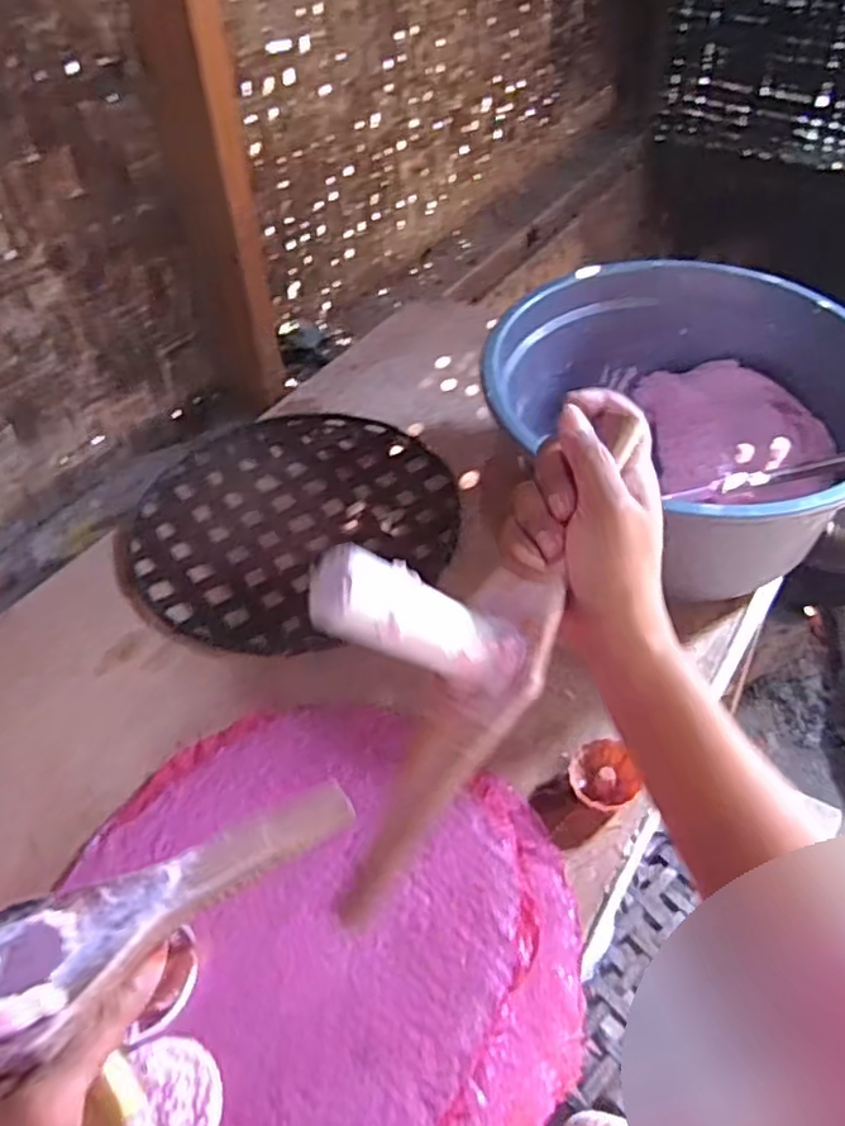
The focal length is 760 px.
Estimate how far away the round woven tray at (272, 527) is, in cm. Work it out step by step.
Opposite edges: (116, 536), (461, 534)
Real span: about 39.0 cm
Span in the image = sqrt((461 - 116)^2 + (536 - 534)^2) = 345 px
Distance = focal length * real span / span in the image = 760 * 39.0 / 345 = 85.9 cm
